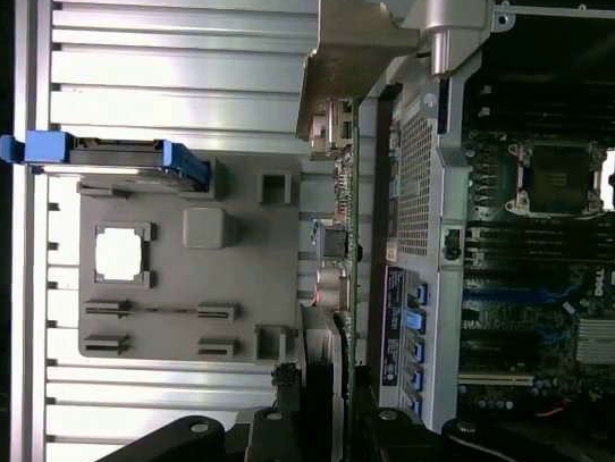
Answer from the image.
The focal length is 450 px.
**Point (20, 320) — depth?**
0.442 m.

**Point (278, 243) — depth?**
0.447 m.

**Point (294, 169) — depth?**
0.449 m.

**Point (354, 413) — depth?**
0.122 m.

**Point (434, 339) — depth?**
0.289 m.

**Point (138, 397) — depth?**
0.448 m.

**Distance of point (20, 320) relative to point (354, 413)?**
0.445 m.

